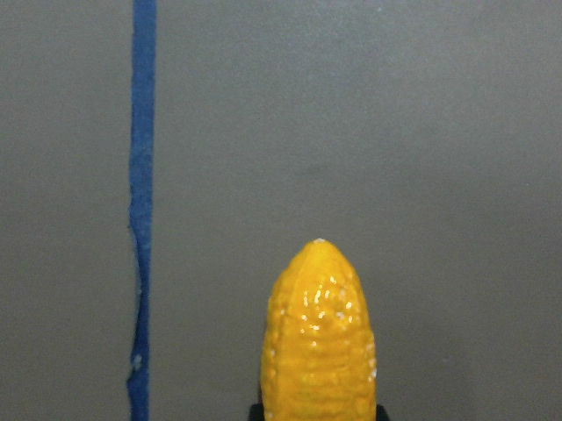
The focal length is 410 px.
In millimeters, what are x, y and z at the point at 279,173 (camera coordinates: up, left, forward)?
(14, 1, 161)

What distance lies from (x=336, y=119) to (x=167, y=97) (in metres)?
0.069

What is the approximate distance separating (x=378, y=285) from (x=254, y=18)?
0.384 feet

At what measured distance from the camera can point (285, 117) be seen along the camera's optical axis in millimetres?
161

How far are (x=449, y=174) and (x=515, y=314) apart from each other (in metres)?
0.061

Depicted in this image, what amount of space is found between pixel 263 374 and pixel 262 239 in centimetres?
5.1

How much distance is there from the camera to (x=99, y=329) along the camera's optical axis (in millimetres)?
164

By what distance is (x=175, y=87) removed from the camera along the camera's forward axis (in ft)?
0.536

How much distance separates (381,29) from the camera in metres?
0.160

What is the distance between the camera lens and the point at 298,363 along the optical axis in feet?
0.404

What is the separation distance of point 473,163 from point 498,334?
2.66 inches

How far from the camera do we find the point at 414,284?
0.159 meters

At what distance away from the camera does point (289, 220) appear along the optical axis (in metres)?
0.161

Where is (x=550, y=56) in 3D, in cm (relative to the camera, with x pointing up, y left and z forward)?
(6.0, -10.5, 15.8)

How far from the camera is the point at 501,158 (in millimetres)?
158

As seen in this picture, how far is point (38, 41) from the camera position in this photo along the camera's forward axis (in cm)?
16.5

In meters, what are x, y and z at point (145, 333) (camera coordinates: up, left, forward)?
(-0.050, 0.055, 0.163)
